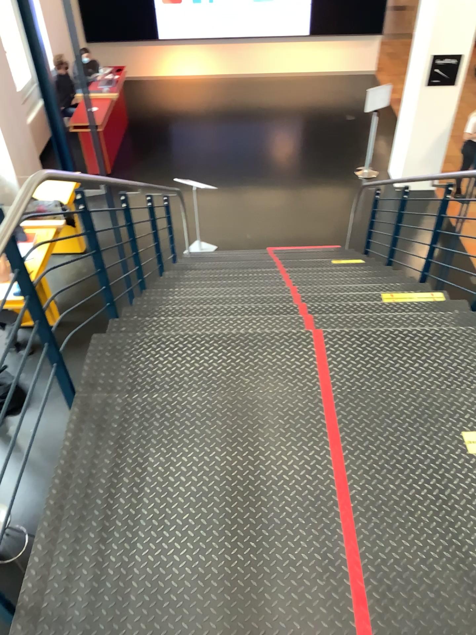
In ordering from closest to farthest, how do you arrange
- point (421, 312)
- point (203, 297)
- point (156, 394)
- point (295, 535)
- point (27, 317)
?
1. point (295, 535)
2. point (27, 317)
3. point (156, 394)
4. point (421, 312)
5. point (203, 297)

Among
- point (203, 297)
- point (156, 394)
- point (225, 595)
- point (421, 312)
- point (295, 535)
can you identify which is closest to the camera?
point (225, 595)

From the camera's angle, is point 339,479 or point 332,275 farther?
point 332,275

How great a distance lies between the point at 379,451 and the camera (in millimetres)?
2143

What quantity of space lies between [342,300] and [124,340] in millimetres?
1496

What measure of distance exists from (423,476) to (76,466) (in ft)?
4.51

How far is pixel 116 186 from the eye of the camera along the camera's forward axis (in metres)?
3.02

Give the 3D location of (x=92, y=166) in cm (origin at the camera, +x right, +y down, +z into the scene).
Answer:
(-91, -91, 332)

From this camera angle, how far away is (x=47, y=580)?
1811 mm

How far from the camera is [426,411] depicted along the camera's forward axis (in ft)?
7.48

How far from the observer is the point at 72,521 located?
1.96m

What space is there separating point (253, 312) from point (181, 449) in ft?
4.16

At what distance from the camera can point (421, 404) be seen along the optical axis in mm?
2311

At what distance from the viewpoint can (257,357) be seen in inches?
101

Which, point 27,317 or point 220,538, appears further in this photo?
point 27,317

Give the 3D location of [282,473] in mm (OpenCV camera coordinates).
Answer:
(181, 645, 2088)

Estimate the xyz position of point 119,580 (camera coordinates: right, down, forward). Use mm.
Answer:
(-401, 917, 1796)

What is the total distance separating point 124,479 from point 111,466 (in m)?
0.08

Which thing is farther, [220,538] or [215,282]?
[215,282]

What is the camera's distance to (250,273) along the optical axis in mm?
4613

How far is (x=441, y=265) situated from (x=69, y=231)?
2.80 meters

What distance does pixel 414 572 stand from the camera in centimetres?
180

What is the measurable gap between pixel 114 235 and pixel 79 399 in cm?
115
